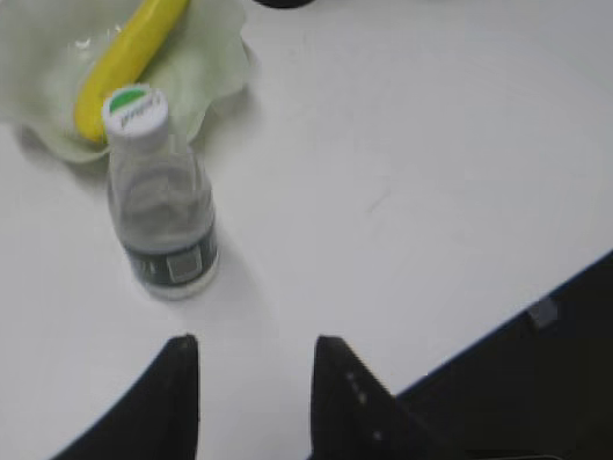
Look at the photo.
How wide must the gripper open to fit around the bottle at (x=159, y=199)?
The bottle at (x=159, y=199) is roughly 5.4 centimeters across.
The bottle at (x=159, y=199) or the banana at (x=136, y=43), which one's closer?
Comparing the banana at (x=136, y=43) with the bottle at (x=159, y=199), the nearer to the camera is the bottle.
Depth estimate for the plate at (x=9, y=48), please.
The plate at (x=9, y=48) appears at a camera distance of 44.9 centimeters.
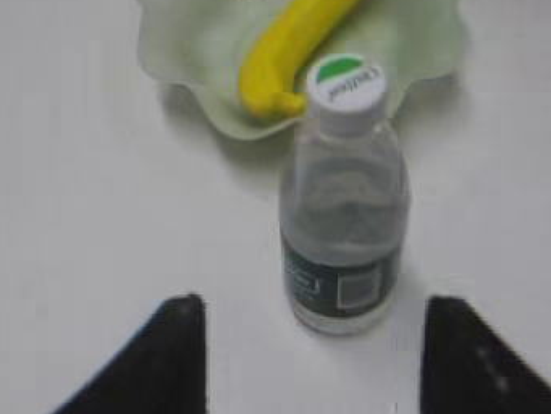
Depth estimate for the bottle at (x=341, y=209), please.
The bottle at (x=341, y=209) appears at a camera distance of 32.6 centimeters.
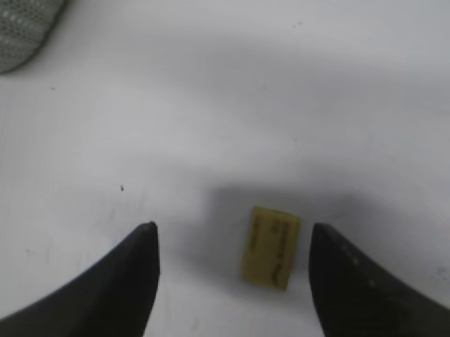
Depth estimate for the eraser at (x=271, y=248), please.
The eraser at (x=271, y=248) appears at a camera distance of 15.5 centimeters.
